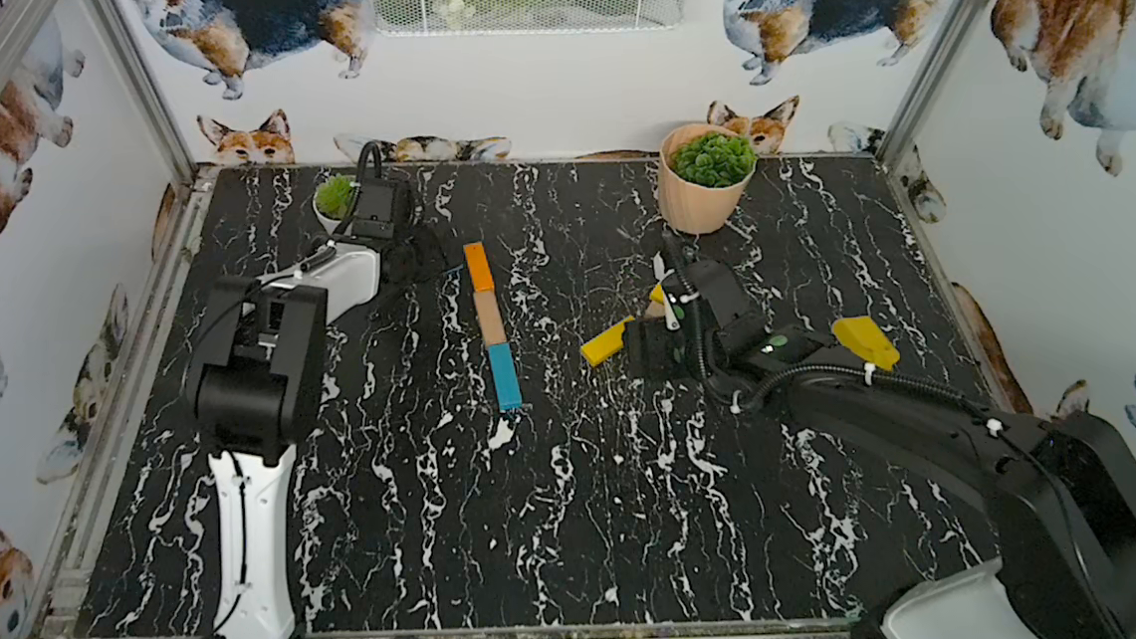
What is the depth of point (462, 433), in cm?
94.0
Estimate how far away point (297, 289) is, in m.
0.61
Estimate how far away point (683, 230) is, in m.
1.14
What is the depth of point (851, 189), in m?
1.21
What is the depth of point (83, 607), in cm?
81.8
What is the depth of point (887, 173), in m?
1.27
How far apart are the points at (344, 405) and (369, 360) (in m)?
0.07
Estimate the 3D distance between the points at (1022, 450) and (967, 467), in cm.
3.3
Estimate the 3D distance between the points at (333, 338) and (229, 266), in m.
0.22
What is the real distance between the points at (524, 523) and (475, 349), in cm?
24.1
